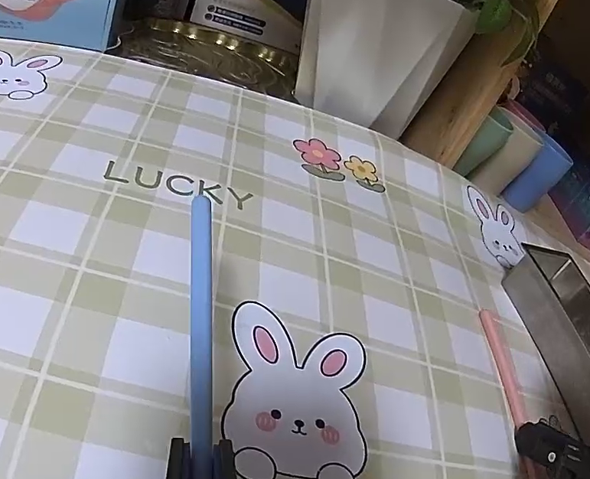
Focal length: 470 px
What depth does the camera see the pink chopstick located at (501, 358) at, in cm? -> about 30 centimetres
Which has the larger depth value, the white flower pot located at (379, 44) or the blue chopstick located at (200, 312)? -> the white flower pot
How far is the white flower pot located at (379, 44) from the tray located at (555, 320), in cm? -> about 27 centimetres
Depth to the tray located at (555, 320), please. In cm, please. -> about 32 centimetres
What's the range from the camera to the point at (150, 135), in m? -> about 0.32 metres
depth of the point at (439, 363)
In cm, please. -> about 27 centimetres
